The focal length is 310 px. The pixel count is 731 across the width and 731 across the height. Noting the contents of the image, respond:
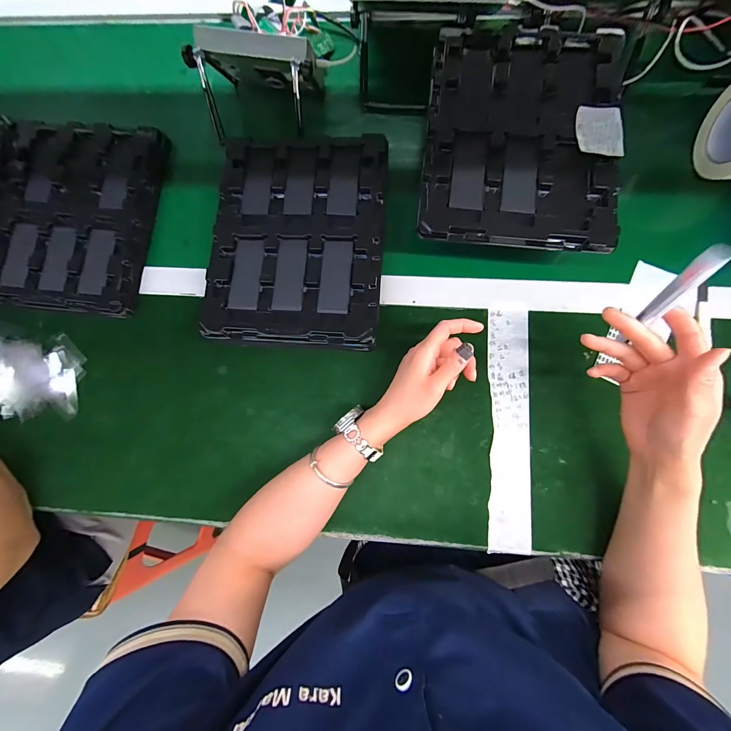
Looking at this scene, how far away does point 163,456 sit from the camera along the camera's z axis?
0.421m

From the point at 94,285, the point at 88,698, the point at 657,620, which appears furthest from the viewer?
the point at 94,285

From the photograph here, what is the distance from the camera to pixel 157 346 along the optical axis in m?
0.431

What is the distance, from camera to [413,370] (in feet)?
1.103

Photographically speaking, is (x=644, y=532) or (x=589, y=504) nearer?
(x=644, y=532)

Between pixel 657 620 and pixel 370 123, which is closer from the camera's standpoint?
pixel 657 620

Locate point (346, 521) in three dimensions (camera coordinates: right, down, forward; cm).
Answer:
(-2.3, 19.5, 39.0)

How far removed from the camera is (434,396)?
1.088 feet

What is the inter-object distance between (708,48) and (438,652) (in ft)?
2.477

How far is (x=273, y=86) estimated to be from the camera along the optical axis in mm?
445

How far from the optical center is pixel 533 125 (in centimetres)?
36.2

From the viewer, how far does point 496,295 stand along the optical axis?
41.6 centimetres

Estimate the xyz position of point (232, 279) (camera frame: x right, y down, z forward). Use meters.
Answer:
(-0.169, -0.110, 0.398)

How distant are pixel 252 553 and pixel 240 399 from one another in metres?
0.185

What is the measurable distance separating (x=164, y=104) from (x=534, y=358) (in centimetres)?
65.4

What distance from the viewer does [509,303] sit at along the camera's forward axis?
41.4cm

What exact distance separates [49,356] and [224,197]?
12.90 inches

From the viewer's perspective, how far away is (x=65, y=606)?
0.534 m

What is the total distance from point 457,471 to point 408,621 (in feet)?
0.587

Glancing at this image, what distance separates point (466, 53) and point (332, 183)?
0.726ft

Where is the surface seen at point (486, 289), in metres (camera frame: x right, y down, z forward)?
(0.161, -0.101, 0.418)

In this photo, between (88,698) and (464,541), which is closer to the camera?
(88,698)

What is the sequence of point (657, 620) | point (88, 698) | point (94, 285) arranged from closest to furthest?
point (88, 698), point (657, 620), point (94, 285)
